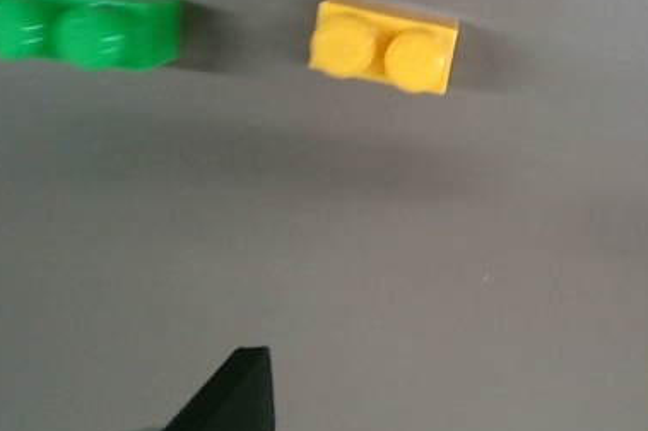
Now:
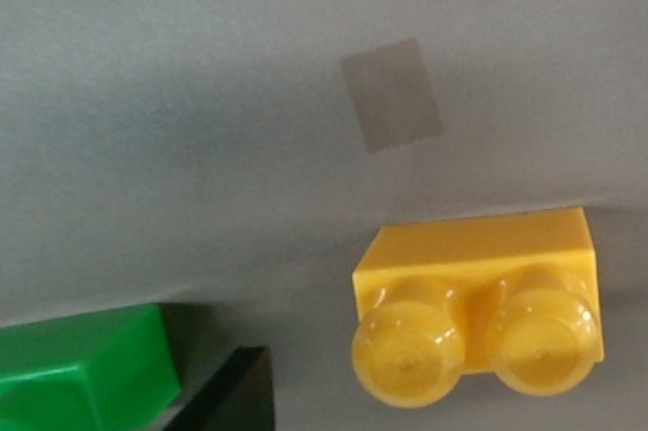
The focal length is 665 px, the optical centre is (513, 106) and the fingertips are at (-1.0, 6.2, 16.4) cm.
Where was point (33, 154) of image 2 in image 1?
out of view
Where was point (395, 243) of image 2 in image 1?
[348, 0]
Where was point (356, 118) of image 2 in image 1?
out of view
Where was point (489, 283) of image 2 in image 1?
[396, 31]
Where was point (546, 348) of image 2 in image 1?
[415, 57]
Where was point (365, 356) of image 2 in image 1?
[319, 37]
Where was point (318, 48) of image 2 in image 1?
out of view
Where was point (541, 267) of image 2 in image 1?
[426, 29]
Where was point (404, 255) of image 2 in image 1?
[352, 5]
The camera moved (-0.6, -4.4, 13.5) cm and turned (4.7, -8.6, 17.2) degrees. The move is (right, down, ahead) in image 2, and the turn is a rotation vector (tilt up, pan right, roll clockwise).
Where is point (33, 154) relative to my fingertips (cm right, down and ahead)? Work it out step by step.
Same point in image 1: out of view, so can't triangulate
Depth ≈ 19.7 cm
Right of the camera ≈ -14.4 cm
Down from the camera ≈ 1.4 cm
From the fingertips = (right, down, depth) − fingertips = (-14.4, 1.4, 19.7) − (-1.0, 6.2, 16.4) = (-13.4, -4.8, 3.3) cm
Would the fingertips close on that exact spot? no
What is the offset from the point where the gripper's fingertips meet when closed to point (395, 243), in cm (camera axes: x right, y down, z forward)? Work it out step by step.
Same point in image 1: (348, 0)
Lens distortion: small
Corrected for the turn = (348, 0) rotated by (-4.7, 8.6, -17.2) degrees = (435, 94)
Disparity in y = 94 − 243 = -149 px
Pixels from centre = 94 − 106 = -12 px
Depth = (focal length × move down − pixels from centre × move ahead) ÷ disparity = (665 × (-4.4) − (-12) × 13.5) ÷ (-149) = (-2926 − (-162)) ÷ (-149) = -2764 ÷ (-149) = 18.6 cm
Right of the camera = (x − centre x) × depth ÷ focal length = (395 − 513) × 18.6 ÷ 665 = -3.3 cm
Down from the camera = (y − centre y) × depth ÷ focal length = (243 − 106) × 18.6 ÷ 665 = 3.8 cm
From the fingertips = (right, down, depth) − fingertips = (-3.3, 3.8, 18.6) − (-1.0, 6.2, 16.4) = (-2.3, -2.4, 2.2) cm
Would the fingertips close on that exact spot? no
